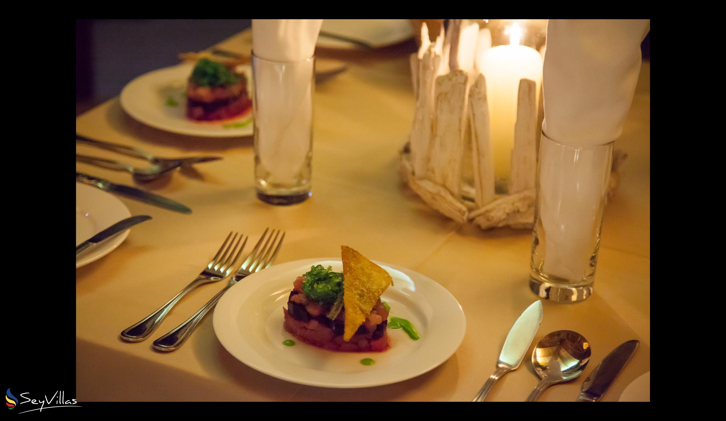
sensor-to-round white plate at (x=324, y=367) distance - 34 inches
camera range to the white folded napkin at (x=585, y=123) - 35 inches
front-most of the tall glass tumbler at (x=568, y=218), the point at (x=150, y=135) - the tall glass tumbler at (x=568, y=218)
range offset the point at (x=395, y=110) behind the point at (x=440, y=236) - 14 inches
the lit candle at (x=505, y=94) z-depth - 42 inches
range the driftwood candle holder at (x=469, y=135) to the tall glass tumbler at (x=568, y=218) - 8 inches
depth to the driftwood candle holder - 44 inches
